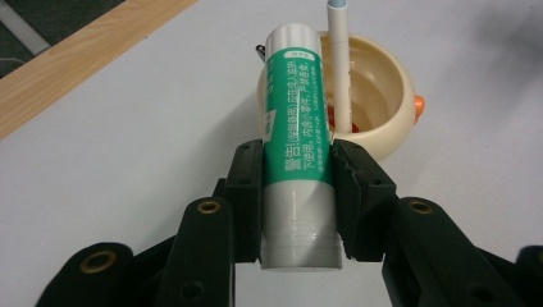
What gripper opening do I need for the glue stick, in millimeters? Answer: The glue stick: about 23 mm.
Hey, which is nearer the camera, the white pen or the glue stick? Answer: Closer: the glue stick
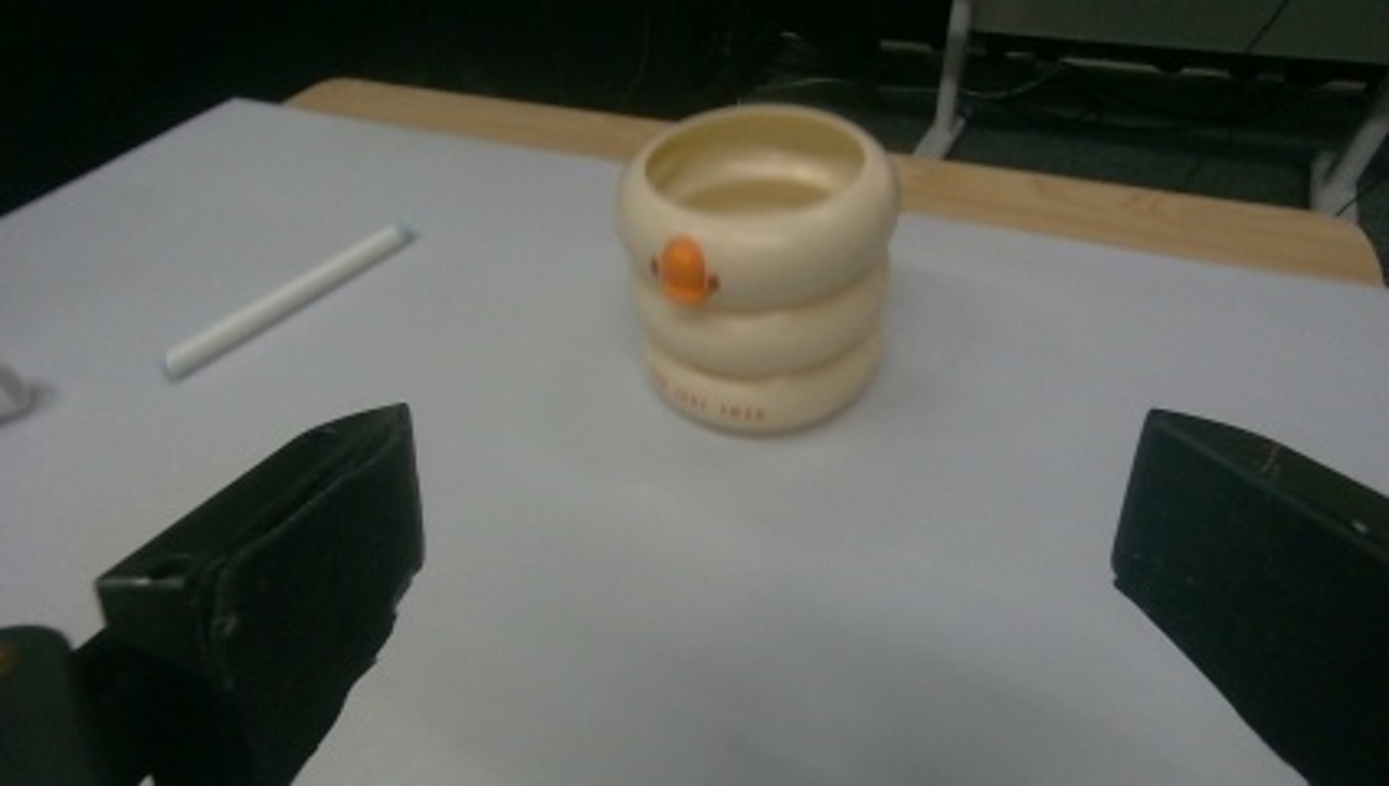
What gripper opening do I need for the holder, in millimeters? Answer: The holder: about 90 mm.
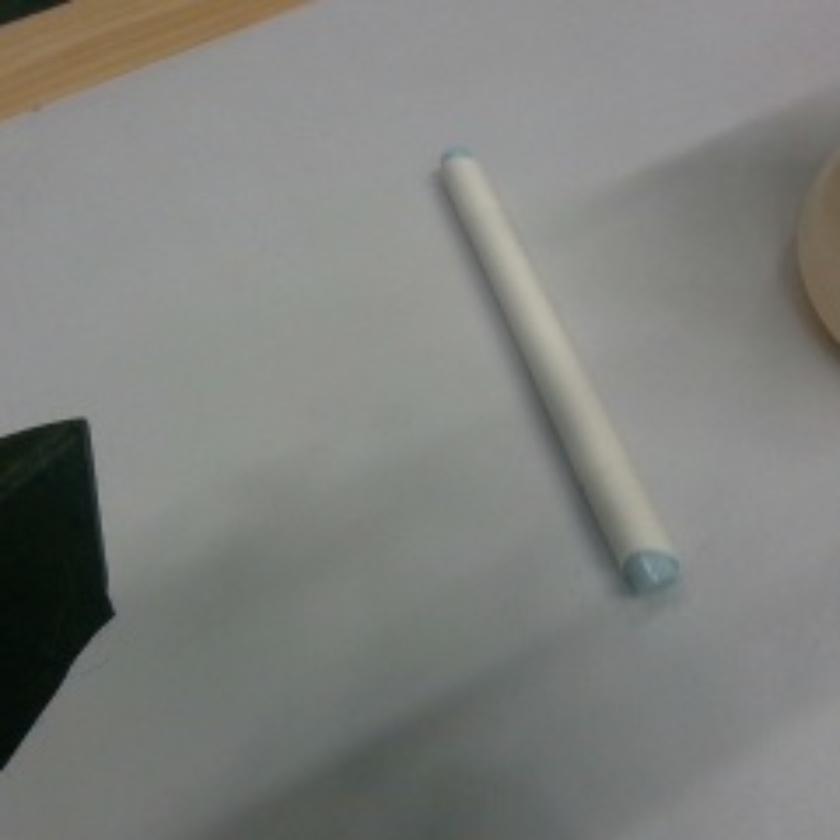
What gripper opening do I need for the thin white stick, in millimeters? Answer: The thin white stick: about 14 mm.
